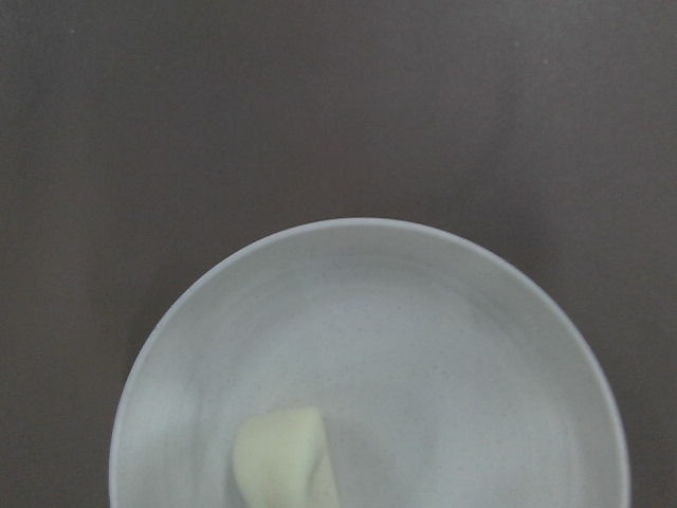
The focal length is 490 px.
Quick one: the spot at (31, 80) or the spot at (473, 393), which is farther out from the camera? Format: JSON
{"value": "spot at (31, 80)"}
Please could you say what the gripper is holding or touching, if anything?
No gripper is visible in the photo, so nothing can be seen being held or touched.
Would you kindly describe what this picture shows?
A round, whitish dish with a small pale-yellow object in it sits on a plain, dark greyish-brown surface.
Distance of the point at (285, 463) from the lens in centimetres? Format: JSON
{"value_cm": 20.0}
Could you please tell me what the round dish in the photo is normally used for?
It is normally used for holding or serving food.
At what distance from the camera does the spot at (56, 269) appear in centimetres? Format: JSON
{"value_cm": 23.2}
